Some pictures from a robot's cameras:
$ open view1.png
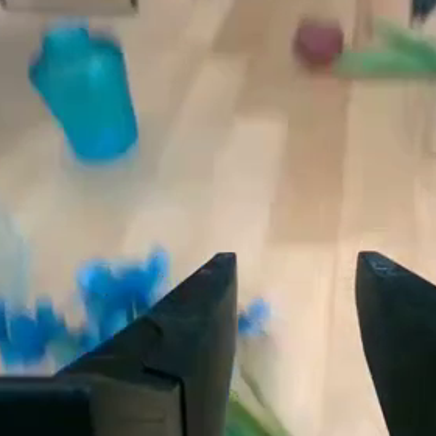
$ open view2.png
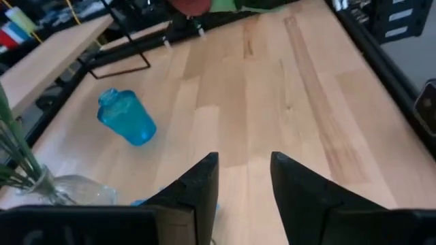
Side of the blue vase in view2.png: left.
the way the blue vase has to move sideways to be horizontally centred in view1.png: right.
